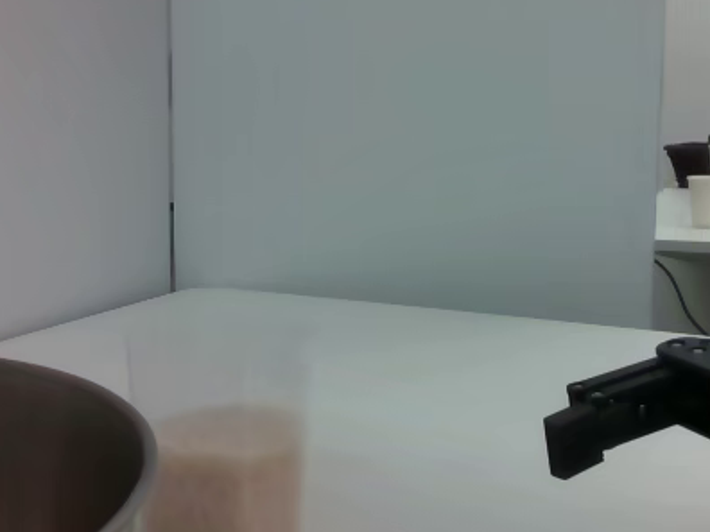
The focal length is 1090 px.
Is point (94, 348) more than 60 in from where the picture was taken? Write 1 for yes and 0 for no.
0
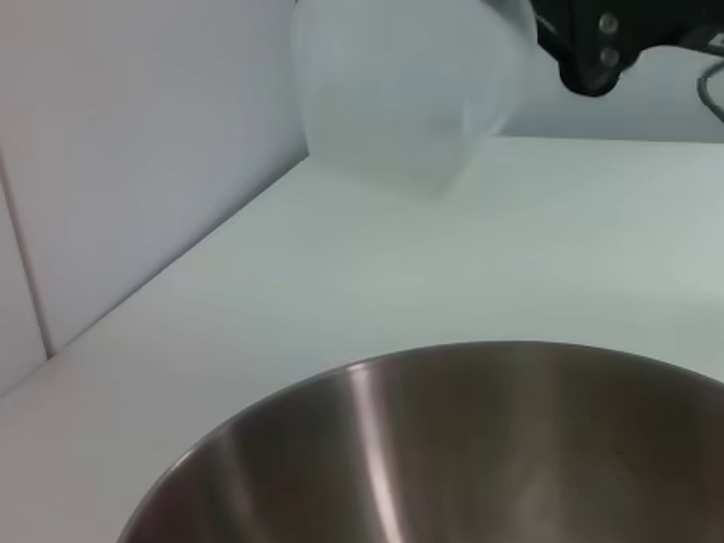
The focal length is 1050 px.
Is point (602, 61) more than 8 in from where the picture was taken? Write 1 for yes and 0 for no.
1
